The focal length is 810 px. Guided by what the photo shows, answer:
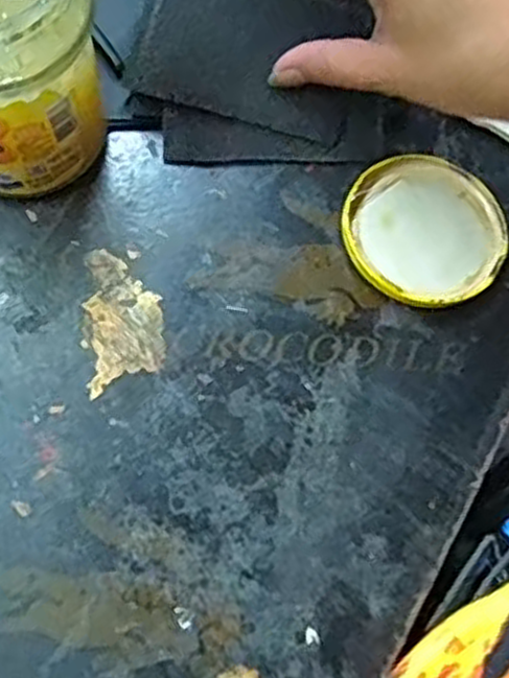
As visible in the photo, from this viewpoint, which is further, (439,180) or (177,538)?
(439,180)

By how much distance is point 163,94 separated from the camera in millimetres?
372

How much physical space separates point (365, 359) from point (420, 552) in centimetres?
8.0

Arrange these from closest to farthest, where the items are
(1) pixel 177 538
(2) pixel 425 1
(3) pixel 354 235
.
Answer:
(2) pixel 425 1, (1) pixel 177 538, (3) pixel 354 235

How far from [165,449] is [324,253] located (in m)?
0.115

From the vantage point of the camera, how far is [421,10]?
308 millimetres

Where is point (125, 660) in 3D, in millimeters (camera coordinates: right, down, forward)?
(-51, 122, 328)

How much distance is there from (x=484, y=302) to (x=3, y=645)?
249 millimetres

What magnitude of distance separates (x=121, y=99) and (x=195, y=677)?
0.252 m

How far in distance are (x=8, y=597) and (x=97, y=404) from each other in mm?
83

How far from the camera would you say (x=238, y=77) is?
0.373 m

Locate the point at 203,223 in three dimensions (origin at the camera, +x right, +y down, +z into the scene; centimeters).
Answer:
(-2.4, -5.5, 37.9)

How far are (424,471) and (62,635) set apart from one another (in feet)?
0.528

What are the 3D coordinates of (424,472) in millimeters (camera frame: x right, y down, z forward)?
(69, 54, 361)

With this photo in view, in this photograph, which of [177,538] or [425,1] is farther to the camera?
[177,538]

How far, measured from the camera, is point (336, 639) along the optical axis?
341 millimetres

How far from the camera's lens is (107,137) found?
38.5cm

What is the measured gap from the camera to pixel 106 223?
375 mm

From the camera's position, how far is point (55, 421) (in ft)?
1.142

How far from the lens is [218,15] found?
36.5 cm

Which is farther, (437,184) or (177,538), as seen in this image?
(437,184)

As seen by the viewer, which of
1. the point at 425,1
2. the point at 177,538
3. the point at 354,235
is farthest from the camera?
the point at 354,235

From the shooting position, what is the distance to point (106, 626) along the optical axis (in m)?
0.331
